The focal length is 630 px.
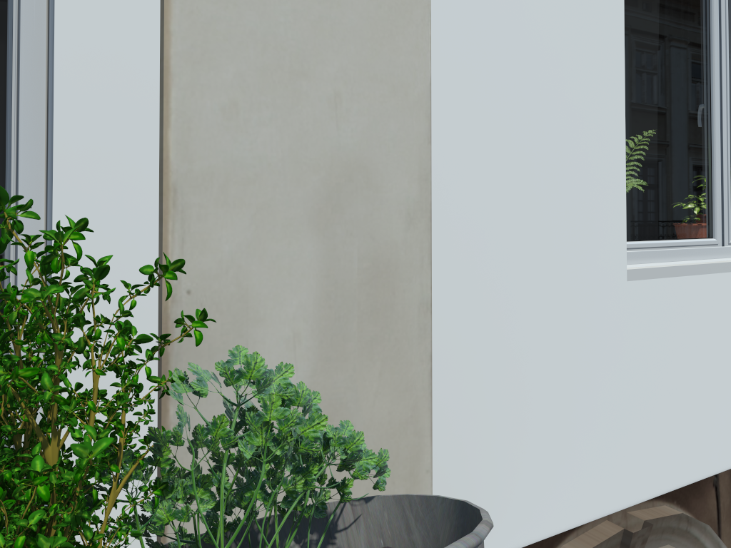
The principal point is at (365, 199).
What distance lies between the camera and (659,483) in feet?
6.96

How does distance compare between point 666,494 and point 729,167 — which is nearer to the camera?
point 666,494

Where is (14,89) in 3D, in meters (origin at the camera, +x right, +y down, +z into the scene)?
(-0.75, -0.23, 1.35)

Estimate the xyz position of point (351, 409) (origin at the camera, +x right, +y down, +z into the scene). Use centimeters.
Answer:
(-3, 47, 141)

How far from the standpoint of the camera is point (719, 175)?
257 cm

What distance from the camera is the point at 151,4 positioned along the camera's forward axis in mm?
1291

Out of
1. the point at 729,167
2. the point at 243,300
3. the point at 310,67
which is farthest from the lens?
the point at 729,167

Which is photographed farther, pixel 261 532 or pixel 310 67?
pixel 310 67

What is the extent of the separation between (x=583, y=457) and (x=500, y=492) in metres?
0.34

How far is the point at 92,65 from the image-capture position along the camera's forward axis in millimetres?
1230

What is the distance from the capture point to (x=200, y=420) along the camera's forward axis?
123cm

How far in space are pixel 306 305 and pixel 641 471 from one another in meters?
1.43

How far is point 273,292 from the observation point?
1320 millimetres

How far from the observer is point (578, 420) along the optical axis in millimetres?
1923

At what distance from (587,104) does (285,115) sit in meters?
1.08

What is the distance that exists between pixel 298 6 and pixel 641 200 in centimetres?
156

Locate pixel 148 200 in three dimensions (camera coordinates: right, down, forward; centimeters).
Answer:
(-44, 0, 128)

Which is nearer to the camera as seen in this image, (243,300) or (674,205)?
(243,300)

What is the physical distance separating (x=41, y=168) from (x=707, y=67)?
2454mm

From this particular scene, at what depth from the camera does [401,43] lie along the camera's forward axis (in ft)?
4.92

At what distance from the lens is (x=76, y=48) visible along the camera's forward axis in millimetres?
1216

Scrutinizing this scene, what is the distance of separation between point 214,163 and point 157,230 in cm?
19

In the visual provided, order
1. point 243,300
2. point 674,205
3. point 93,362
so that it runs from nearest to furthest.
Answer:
1. point 93,362
2. point 243,300
3. point 674,205
